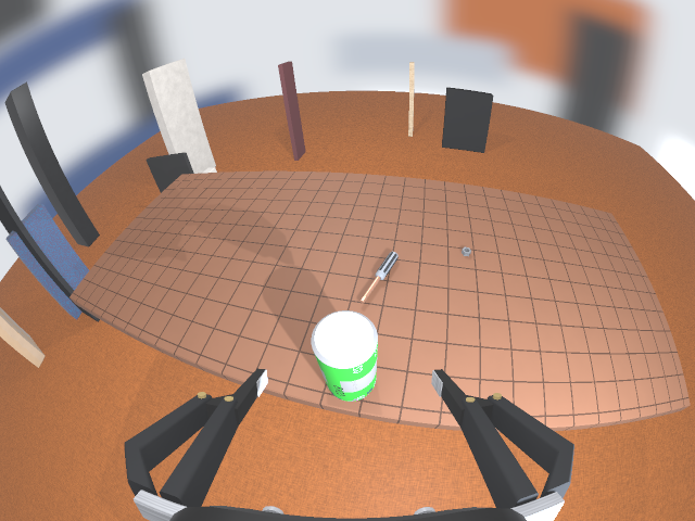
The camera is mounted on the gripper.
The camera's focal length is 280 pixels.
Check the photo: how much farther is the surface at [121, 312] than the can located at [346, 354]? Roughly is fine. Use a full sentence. The additional distance from the camera to the surface at [121, 312], beyond the can located at [346, 354], is 20 cm.
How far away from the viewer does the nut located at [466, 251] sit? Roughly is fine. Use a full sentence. The distance between the lens and the nut located at [466, 251] is 50 cm.
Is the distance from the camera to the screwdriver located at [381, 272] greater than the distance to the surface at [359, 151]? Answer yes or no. no
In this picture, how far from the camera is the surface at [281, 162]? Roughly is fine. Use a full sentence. Judging by eye, the surface at [281, 162] is 228 cm from the camera.
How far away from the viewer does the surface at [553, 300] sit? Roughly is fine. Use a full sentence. Looking through the camera, the surface at [553, 300] is about 41 cm away.
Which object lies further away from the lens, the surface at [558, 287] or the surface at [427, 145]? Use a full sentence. Of the two, the surface at [558, 287] and the surface at [427, 145], the farther is the surface at [427, 145].
